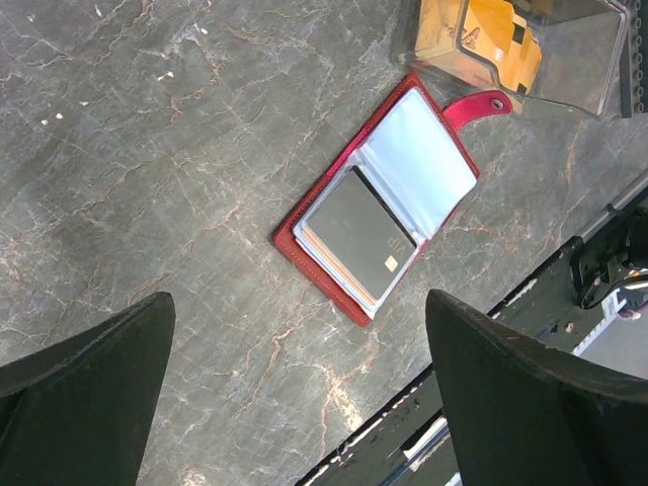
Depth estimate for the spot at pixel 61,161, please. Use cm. 21
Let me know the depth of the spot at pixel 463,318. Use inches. 5
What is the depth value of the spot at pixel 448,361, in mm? 127
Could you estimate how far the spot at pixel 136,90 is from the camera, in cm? 23
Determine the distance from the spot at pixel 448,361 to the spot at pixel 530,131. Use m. 0.33
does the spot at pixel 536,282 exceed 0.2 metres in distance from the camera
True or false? True.
